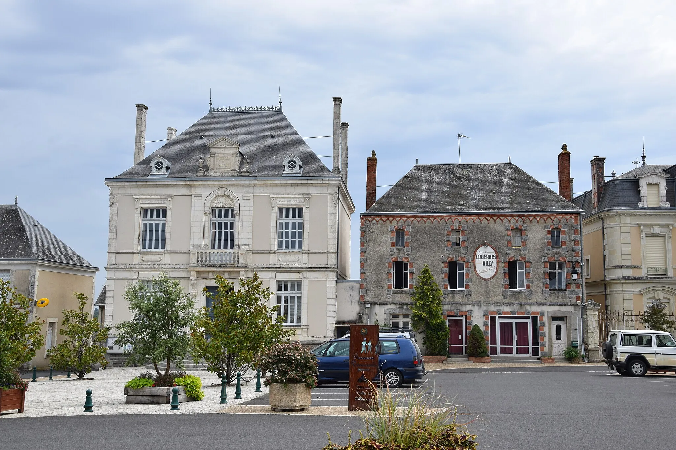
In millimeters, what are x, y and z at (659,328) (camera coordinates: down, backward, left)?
(4886, -29891, -15084)

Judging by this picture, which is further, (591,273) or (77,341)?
(591,273)

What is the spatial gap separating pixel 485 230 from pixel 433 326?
17.6 feet

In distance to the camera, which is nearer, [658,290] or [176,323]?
[176,323]

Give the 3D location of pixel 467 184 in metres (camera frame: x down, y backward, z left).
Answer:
(-2.05, -32.38, -6.58)

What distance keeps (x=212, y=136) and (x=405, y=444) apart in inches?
1101

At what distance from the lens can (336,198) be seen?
29.2 m

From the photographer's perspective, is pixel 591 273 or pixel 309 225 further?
pixel 591 273

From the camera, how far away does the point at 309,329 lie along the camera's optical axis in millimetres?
28891

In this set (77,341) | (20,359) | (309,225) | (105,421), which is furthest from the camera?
(309,225)

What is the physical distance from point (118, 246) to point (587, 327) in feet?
73.3

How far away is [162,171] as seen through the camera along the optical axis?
1193 inches

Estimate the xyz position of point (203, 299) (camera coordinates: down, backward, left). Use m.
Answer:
(3.43, -29.22, 6.16)

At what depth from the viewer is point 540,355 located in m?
29.8

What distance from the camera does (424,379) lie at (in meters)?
20.5

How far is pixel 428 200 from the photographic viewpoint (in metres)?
31.7

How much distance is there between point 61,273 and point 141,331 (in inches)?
699

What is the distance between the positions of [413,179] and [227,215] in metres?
9.83

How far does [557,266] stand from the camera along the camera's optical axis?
3066cm

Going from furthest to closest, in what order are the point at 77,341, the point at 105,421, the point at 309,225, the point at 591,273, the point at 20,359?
the point at 591,273
the point at 309,225
the point at 77,341
the point at 20,359
the point at 105,421

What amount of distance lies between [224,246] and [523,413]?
752 inches

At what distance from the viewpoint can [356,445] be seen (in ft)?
18.8

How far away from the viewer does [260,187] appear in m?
29.6
